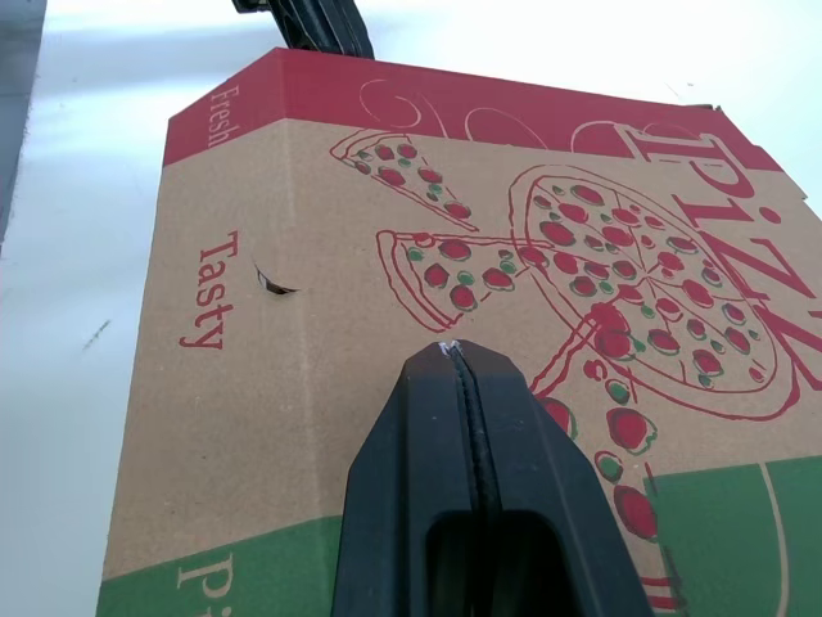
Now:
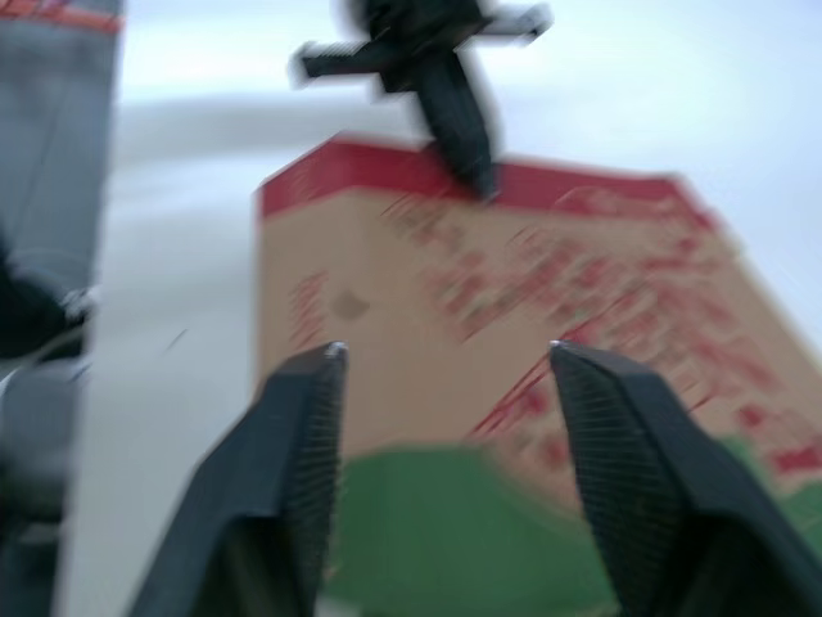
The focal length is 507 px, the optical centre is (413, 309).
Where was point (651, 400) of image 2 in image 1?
on the gripper
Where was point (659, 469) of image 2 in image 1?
on the gripper
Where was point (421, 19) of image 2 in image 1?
out of view
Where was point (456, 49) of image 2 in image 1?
out of view
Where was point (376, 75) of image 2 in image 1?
out of view
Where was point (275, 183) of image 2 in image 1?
[188, 124]
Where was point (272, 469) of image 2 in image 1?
on the gripper
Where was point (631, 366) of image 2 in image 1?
on the gripper
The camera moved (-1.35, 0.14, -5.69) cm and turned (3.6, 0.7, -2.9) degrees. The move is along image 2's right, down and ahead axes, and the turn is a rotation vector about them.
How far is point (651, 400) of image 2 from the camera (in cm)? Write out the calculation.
Same point in image 1: it moves with the camera, so can't triangulate
Depth ≈ 6.9 cm
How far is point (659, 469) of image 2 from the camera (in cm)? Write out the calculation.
Same point in image 1: it moves with the camera, so can't triangulate
Depth ≈ 6.2 cm
